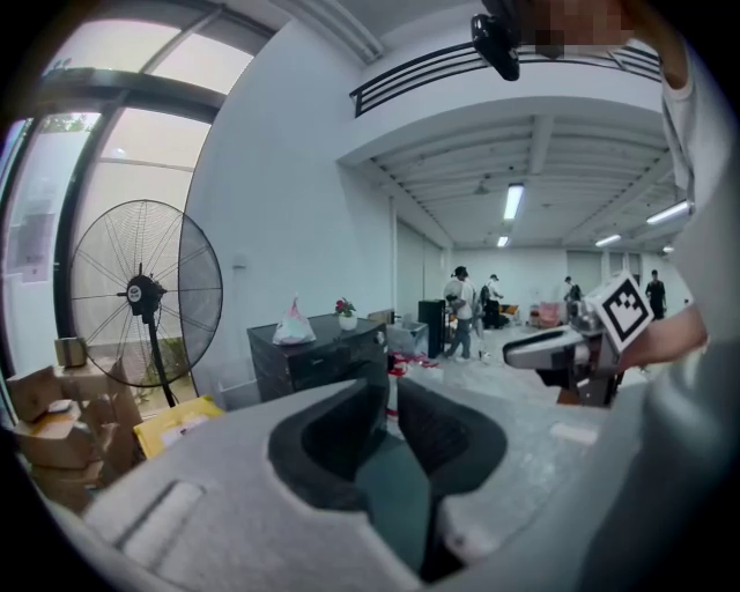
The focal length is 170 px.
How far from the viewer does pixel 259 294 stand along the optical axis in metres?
1.066

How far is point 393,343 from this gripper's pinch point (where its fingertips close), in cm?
203.2

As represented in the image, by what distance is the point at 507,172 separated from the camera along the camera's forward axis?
63.85 inches

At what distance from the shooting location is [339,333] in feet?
2.545

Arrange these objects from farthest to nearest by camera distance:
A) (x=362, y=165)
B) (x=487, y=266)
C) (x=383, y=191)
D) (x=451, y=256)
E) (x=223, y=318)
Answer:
1. (x=451, y=256)
2. (x=487, y=266)
3. (x=383, y=191)
4. (x=362, y=165)
5. (x=223, y=318)

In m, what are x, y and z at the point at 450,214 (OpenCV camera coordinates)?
(1.535, -1.623, 3.230)

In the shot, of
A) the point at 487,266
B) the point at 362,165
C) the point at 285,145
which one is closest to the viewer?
the point at 285,145

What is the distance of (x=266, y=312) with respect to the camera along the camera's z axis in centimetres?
111.1

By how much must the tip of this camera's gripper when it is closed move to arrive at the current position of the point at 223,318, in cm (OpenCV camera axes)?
(-95.4, 10.4, 76.9)

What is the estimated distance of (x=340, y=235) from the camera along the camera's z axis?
5.375 feet

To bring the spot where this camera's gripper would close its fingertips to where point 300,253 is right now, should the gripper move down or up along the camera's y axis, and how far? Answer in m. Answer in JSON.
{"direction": "up", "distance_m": 0.369}

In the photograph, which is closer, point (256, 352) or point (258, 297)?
point (256, 352)

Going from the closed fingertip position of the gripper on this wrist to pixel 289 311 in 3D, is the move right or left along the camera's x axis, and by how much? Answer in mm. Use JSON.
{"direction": "left", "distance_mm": 347}

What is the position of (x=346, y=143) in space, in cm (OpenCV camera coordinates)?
(-28.0, -144.3, 136.0)

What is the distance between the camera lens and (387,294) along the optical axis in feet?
7.785

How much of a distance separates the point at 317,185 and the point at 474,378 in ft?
9.640

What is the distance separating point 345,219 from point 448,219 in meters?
2.761

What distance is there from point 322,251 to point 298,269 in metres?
0.287

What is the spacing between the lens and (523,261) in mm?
3860

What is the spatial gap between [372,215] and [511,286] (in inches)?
169.05

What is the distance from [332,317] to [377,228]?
144.1 centimetres

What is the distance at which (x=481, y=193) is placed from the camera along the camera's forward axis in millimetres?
1758

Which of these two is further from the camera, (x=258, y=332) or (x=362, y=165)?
(x=362, y=165)

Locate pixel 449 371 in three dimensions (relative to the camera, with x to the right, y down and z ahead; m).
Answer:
(1.090, 1.160, 2.334)

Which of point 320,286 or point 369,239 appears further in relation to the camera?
point 369,239

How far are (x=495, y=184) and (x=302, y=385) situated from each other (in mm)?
3051

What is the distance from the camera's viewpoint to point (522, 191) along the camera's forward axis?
1511 mm
